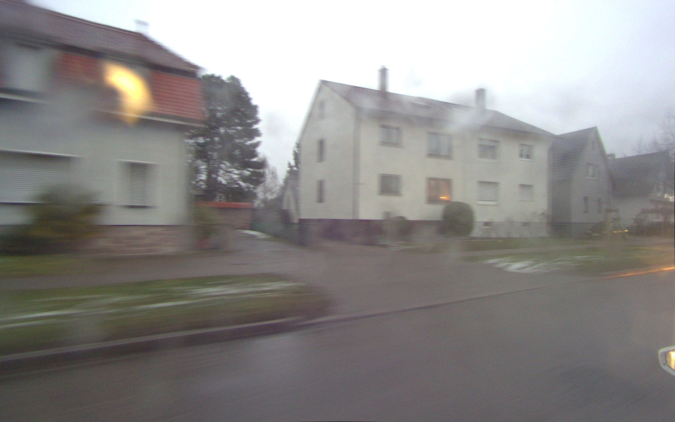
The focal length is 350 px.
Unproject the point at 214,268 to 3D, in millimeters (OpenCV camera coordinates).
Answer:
(-3289, 1379, 9078)

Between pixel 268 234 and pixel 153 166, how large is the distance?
38.0ft

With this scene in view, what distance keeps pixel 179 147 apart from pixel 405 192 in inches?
507

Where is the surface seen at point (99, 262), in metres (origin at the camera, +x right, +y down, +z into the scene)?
(-7.33, 1.43, 10.54)

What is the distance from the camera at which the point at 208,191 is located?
3994cm

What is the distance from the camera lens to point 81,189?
10790 millimetres

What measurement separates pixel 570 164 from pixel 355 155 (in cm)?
1977

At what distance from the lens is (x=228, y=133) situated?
3645 centimetres

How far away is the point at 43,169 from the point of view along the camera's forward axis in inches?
415

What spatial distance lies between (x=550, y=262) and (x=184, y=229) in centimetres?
1228

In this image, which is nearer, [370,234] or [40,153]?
[40,153]

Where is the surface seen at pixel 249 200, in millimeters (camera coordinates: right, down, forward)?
(-8581, -1166, 32913)

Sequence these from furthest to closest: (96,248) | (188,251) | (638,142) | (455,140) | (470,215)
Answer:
(638,142), (455,140), (470,215), (188,251), (96,248)

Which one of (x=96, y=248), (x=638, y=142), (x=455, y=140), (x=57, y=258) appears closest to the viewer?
(x=57, y=258)

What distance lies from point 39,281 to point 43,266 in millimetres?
1270

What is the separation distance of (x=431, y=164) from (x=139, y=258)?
16568mm

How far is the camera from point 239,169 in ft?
132

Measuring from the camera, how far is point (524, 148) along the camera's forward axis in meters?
25.2

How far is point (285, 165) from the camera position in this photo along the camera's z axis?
58.5m

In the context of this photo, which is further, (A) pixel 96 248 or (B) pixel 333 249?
(B) pixel 333 249

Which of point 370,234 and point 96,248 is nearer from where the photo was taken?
point 96,248

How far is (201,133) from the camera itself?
35834 millimetres

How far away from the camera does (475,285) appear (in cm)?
775
